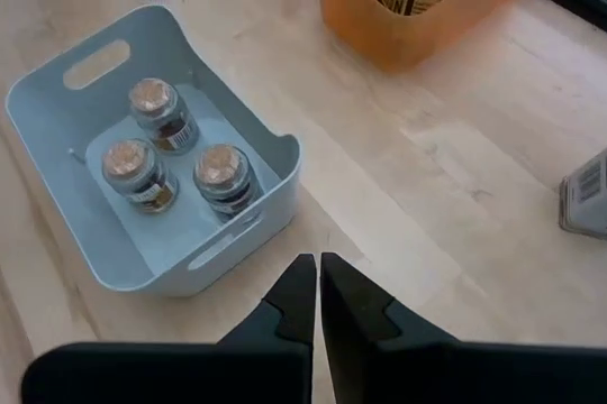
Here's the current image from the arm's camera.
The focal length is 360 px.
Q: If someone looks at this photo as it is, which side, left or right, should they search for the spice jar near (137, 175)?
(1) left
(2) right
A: 1
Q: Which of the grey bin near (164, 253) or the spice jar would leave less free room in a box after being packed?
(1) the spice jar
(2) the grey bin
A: 2
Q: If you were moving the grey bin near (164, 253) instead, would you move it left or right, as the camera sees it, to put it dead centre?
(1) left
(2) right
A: 2
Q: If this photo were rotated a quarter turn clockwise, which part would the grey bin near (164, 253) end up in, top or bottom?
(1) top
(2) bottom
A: 1
